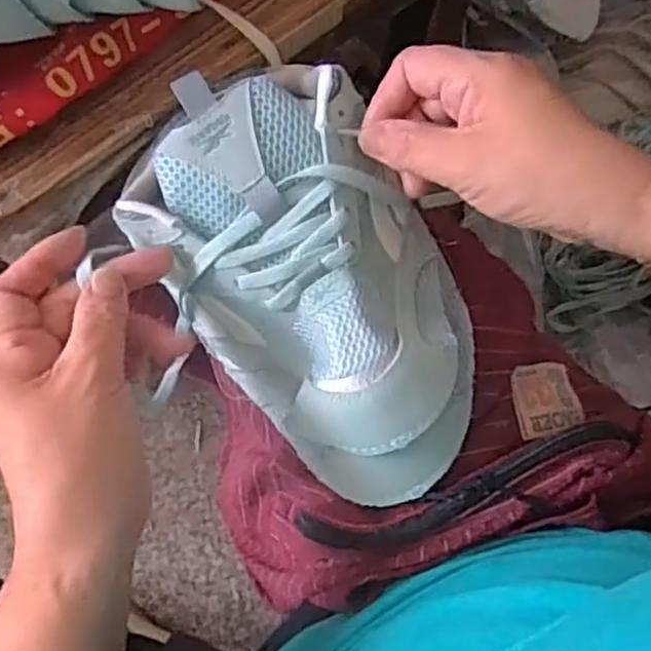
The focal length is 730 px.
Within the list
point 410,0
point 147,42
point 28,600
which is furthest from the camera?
point 410,0

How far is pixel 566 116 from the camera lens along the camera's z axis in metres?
0.302

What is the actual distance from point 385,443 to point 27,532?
15.5 cm

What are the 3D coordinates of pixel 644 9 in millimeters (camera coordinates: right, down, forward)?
(380, -377, 859)

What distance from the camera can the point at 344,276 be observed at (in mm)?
347

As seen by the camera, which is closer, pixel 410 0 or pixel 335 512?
pixel 335 512

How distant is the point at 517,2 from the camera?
0.703 metres

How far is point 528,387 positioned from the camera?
403 millimetres

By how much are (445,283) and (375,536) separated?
5.28 inches

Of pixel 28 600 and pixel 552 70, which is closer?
pixel 28 600

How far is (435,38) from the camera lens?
55.0cm

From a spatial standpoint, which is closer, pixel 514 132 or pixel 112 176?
pixel 514 132

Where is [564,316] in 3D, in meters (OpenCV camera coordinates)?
(0.259, -0.011, 0.806)

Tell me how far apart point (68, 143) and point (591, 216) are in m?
0.263

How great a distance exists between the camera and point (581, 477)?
0.374m

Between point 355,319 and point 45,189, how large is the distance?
178 mm

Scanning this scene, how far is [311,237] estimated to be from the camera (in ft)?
1.150

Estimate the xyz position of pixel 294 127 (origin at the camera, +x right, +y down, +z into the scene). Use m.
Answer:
(-0.015, -0.097, 0.353)

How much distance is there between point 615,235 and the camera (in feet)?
1.000

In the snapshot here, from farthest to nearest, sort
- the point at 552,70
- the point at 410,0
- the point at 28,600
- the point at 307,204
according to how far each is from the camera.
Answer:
the point at 552,70, the point at 410,0, the point at 307,204, the point at 28,600

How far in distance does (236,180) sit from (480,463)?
18.3cm

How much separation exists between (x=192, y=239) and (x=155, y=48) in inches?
4.65

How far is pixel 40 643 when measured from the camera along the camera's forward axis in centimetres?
27.8
